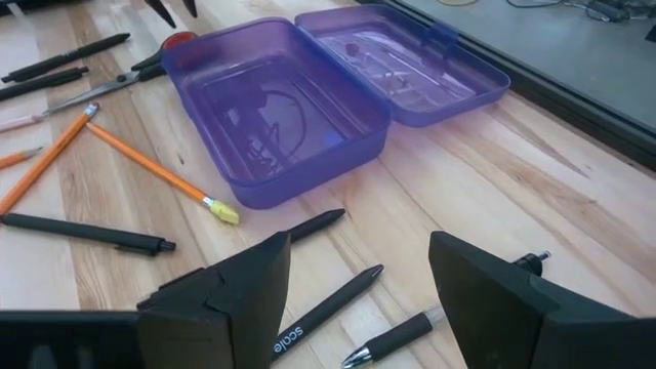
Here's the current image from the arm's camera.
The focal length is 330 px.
Q1. Estimate the camera's range to pixel <359, 162>. Spell it out.
A1. Twenty-seven centimetres

Q2. Between pixel <126, 160> and pixel <277, 301>, what's closest to the camera?
A2. Pixel <277, 301>

Q3. What depth would a depth sensor at the camera report for pixel <87, 162>? Spell it out.
A3. Twenty-nine centimetres

Q4. the depth at pixel <380, 78>? Spell it out.
A4. Thirty-five centimetres

